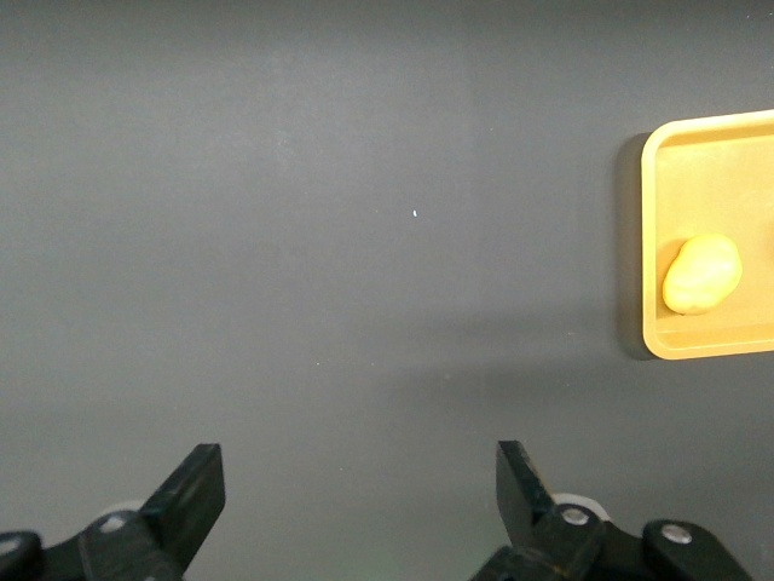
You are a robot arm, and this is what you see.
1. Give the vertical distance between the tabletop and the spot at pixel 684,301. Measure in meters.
0.035 m.
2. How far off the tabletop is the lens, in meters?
0.547 m.
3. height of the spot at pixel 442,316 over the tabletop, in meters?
0.000 m.
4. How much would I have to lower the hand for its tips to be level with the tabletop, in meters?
0.398 m.
